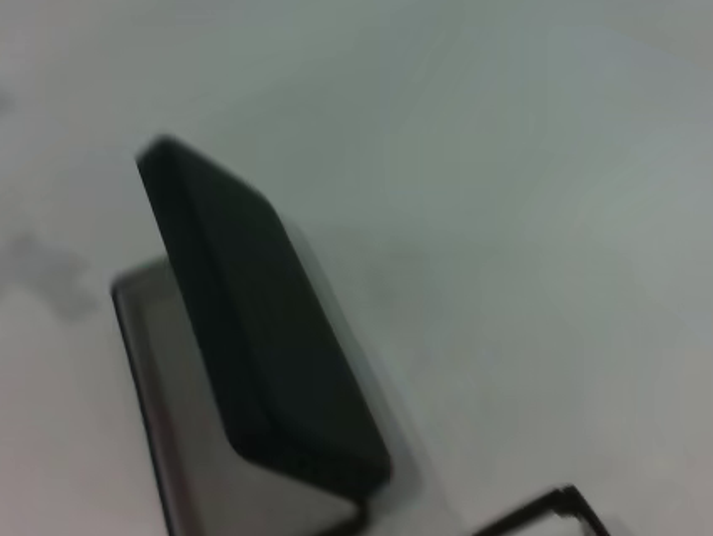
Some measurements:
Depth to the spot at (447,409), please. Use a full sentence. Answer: The camera sees the spot at (447,409) at a depth of 38.6cm.
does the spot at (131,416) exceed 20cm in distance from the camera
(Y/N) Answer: Y
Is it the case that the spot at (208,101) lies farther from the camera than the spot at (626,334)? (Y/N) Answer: Y
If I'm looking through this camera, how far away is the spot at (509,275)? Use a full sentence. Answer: The range from the camera to the spot at (509,275) is 42.0cm.
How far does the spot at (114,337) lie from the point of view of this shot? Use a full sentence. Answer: The z-distance from the camera to the spot at (114,337) is 46.0cm.
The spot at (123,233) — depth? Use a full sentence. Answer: From the lens, the spot at (123,233) is about 50.5cm away.
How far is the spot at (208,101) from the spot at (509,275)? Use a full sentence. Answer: The segment joining the spot at (208,101) and the spot at (509,275) has a length of 22.5cm.
